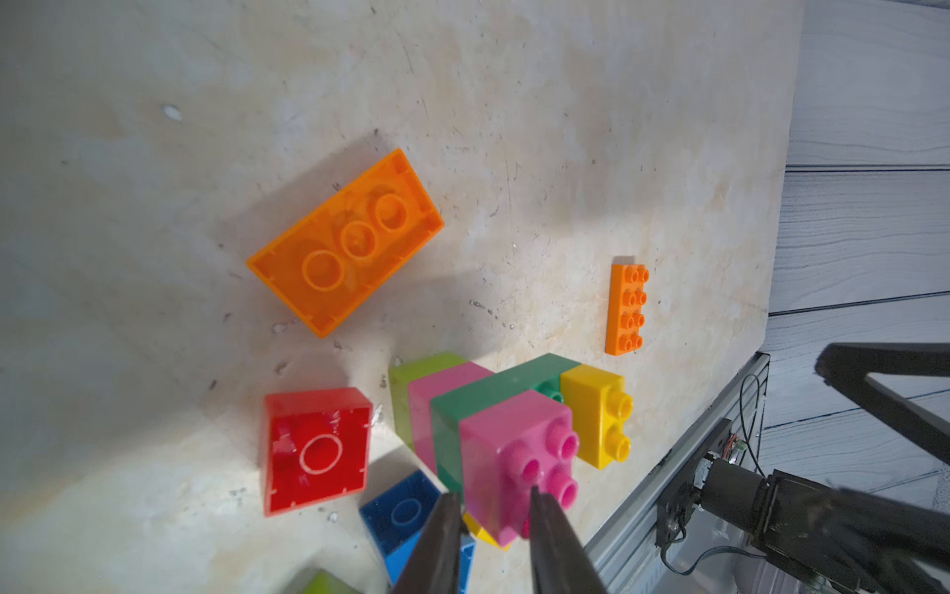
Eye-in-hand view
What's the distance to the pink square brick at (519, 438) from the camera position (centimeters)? 9.0 centimeters
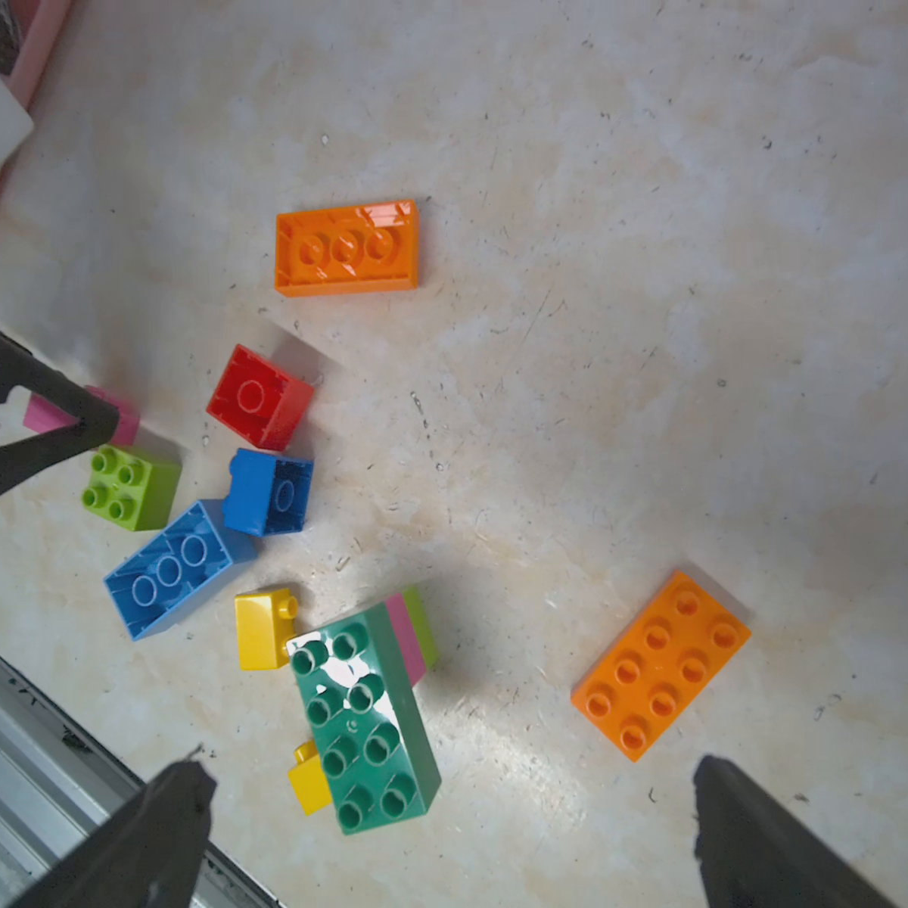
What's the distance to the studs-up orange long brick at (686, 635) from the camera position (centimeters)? 18.5 centimeters
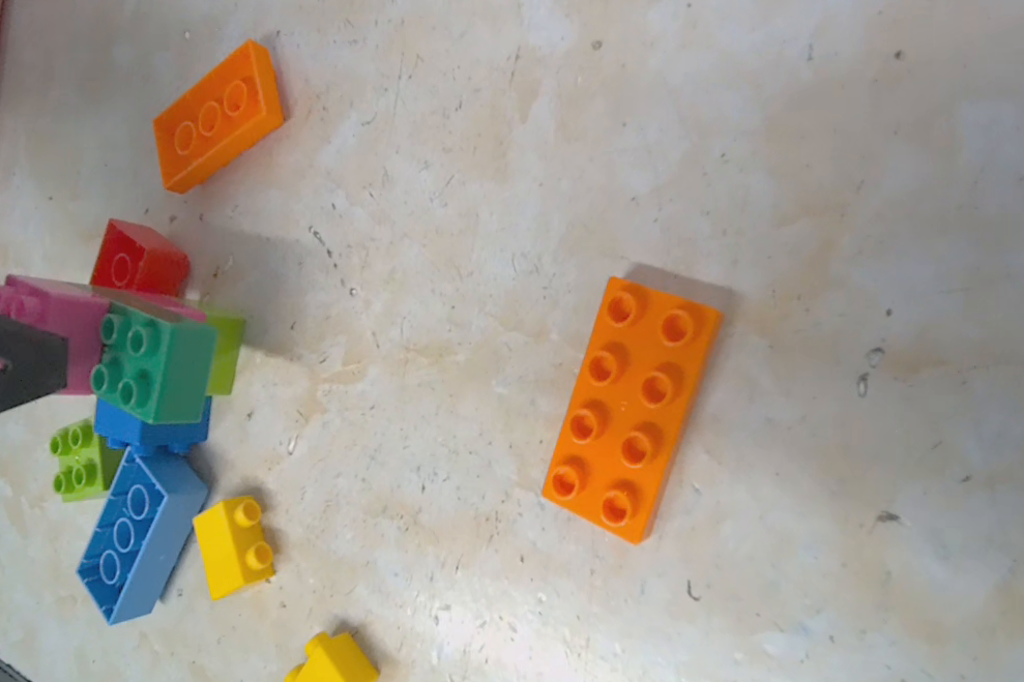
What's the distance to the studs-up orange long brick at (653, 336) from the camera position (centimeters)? 18.7 centimeters
